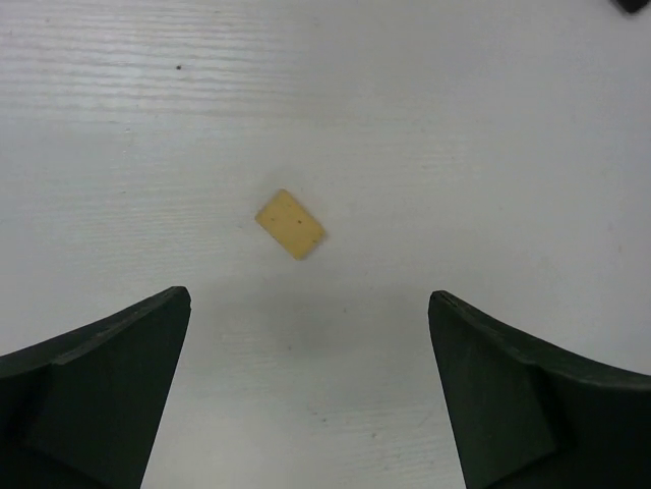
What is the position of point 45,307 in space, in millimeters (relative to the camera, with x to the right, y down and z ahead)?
(-148, 30, 210)

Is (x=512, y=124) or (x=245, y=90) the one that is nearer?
(x=245, y=90)

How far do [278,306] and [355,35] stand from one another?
152mm

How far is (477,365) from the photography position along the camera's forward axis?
10.3 centimetres

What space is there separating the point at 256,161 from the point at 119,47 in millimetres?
85

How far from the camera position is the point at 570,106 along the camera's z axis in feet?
0.75

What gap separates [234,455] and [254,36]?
0.788 feet

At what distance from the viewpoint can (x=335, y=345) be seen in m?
0.24

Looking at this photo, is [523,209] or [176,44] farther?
[523,209]

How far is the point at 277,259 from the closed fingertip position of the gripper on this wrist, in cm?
7.7

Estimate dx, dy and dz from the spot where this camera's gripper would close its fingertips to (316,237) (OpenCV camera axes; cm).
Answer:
(0.3, -2.4, 7.2)

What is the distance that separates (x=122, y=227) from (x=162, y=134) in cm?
5.3

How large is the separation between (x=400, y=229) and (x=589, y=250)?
12.8 centimetres

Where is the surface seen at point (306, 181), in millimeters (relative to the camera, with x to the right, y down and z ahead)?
(-8, -37, 217)

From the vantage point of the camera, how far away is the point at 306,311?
232 mm

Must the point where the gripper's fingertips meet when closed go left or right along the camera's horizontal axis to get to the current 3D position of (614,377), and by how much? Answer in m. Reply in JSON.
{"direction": "right", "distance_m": 0.057}

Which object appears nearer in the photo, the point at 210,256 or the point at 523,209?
the point at 210,256

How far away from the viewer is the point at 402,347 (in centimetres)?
24.6

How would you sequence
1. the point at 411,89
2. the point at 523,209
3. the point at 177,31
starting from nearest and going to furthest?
the point at 177,31
the point at 411,89
the point at 523,209

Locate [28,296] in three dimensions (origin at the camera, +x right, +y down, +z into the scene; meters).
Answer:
(-0.155, 0.025, 0.208)

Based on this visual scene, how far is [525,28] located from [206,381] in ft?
0.88

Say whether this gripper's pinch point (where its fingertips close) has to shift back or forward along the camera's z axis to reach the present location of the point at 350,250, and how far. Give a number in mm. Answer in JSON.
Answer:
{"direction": "forward", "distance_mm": 79}

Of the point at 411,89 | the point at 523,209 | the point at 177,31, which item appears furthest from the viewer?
the point at 523,209

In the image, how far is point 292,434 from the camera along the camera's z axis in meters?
0.25

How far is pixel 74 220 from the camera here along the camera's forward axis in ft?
0.67

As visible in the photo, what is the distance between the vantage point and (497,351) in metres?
0.09

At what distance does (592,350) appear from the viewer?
26.7cm
